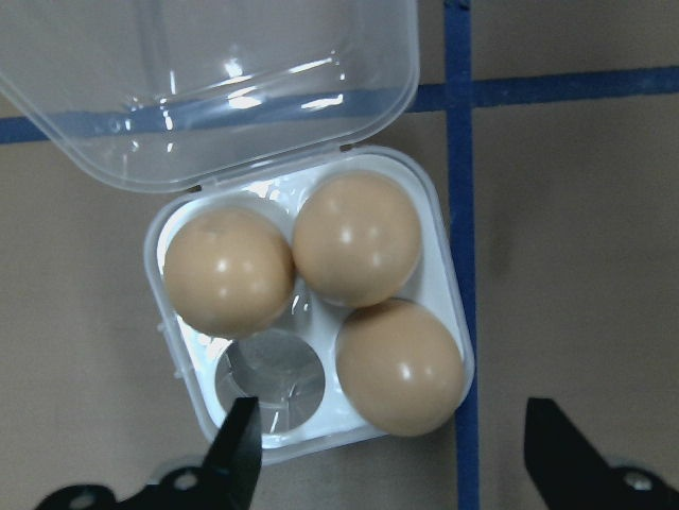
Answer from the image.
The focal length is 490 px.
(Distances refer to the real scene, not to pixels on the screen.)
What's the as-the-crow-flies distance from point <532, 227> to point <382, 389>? 9.6 cm
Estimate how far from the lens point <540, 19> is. 18.5 cm
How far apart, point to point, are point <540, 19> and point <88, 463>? 26.5 cm
